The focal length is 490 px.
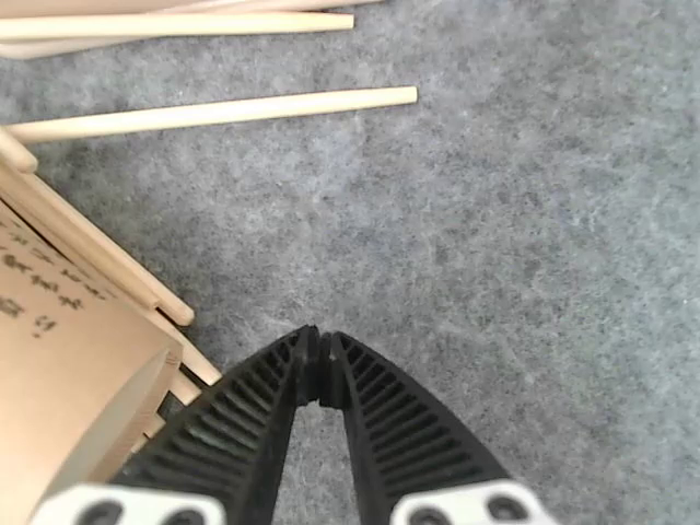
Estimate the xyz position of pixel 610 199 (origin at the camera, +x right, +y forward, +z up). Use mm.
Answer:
(70, 139, 18)

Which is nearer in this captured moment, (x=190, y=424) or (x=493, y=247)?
(x=190, y=424)

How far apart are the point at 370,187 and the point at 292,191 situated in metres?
0.023

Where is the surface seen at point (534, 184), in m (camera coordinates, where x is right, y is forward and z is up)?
(0.049, 0.141, 0.022)

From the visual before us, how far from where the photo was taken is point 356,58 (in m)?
0.148

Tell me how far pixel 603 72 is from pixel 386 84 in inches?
2.46

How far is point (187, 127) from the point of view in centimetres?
14.9

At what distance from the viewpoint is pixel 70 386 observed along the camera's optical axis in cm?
8.3

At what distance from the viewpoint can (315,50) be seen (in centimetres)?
14.9

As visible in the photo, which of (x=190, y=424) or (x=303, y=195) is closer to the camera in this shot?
(x=190, y=424)

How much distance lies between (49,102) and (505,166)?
14.0 cm

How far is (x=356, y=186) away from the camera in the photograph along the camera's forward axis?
144mm

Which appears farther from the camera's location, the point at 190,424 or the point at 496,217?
the point at 496,217

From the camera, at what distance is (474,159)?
143 mm

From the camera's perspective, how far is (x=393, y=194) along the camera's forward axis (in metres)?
0.143

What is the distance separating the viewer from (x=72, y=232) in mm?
139

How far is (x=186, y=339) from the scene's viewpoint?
0.138 m

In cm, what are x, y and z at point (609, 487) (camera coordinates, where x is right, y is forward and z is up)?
(6.6, 13.1, -5.9)

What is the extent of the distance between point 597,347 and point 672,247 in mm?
34

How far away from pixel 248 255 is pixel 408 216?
0.048m

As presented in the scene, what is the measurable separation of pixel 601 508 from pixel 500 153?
0.326 ft
